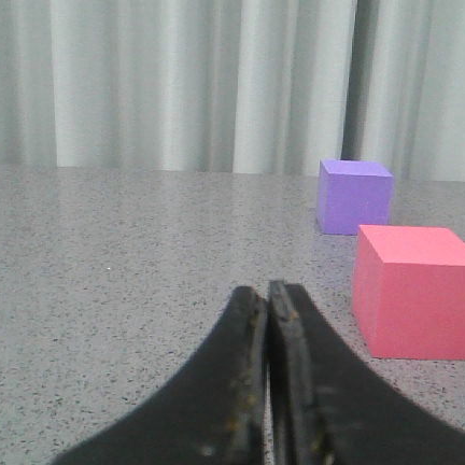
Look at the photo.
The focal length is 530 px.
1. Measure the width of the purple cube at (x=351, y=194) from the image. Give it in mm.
Something like 69 mm.
